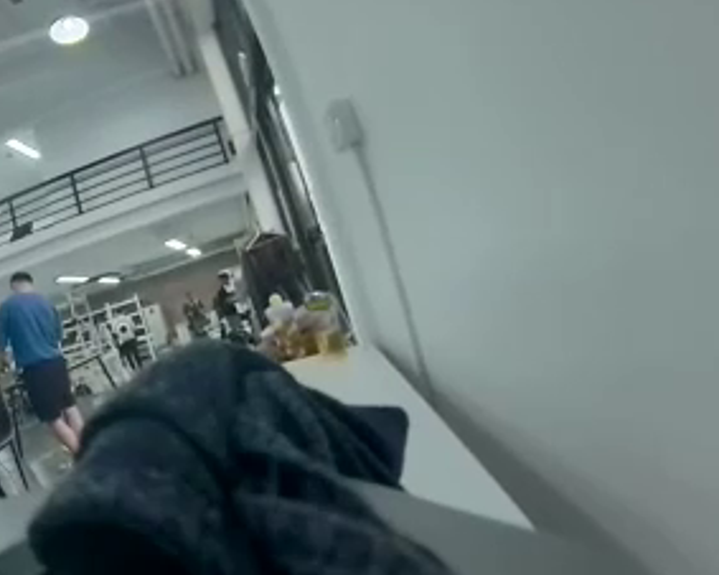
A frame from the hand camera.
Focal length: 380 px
Prompt: From this vantage point, how far off is the spot at pixel x=176, y=273?
Response: Roughly 5.48 m.

Prompt: Is the gap between the camera and the spot at pixel x=483, y=225 smaller than 0.2 m? Answer yes or no.
Response: No.

Prompt: Depth of the spot at pixel x=539, y=110 from the viewer?
Response: Approximately 0.32 m.

Prompt: Which one is less deep in the scene, the spot at pixel x=174, y=141 or the spot at pixel x=21, y=288?
Response: That's the spot at pixel x=21, y=288.

Prompt: Please estimate how far the spot at pixel x=21, y=288 lies from the spot at pixel x=176, y=273.
Response: I get 3.47 m.

